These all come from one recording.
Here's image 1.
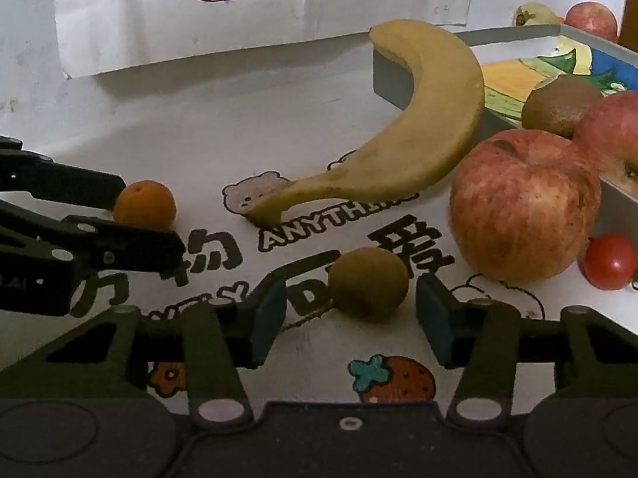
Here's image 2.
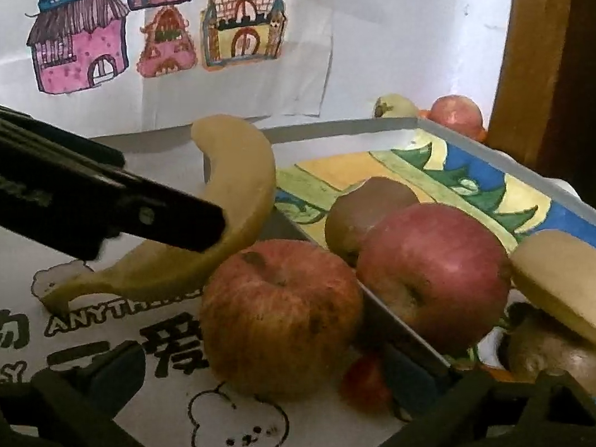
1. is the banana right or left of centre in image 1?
Right.
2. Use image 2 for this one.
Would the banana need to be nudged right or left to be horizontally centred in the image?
Right.
